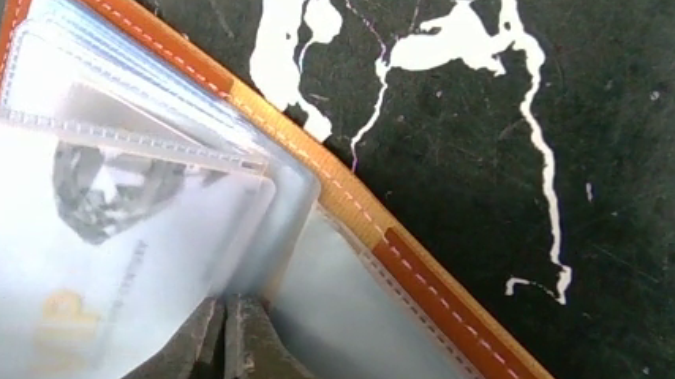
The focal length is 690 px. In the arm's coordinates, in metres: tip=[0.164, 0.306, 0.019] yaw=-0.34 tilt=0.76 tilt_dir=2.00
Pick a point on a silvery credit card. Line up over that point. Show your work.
Silvery credit card: at (101, 218)
Going straight down, the gripper lands at: (240, 298)
Offset right in the picture ≈ -0.009 m
Offset up in the picture ≈ 0.028 m
Picture right, in the arm's axes = (cos(yaw), sin(yaw)) = (cos(-0.34), sin(-0.34)) = (0.943, -0.333)
Picture up, in the arm's axes = (-sin(yaw), cos(yaw)) = (0.333, 0.943)
Move = offset right * picture right + offset up * picture up = -0.009 * (0.943, -0.333) + 0.028 * (0.333, 0.943) = (0.001, 0.029) m
Goal = tip + move = (0.164, 0.306) + (0.001, 0.029) = (0.165, 0.335) m
Length of the move = sqrt(0.001^2 + 0.029^2) = 0.029 m
Lined up to begin with (within 0.02 m)? 0.029 >= 0.02, so no
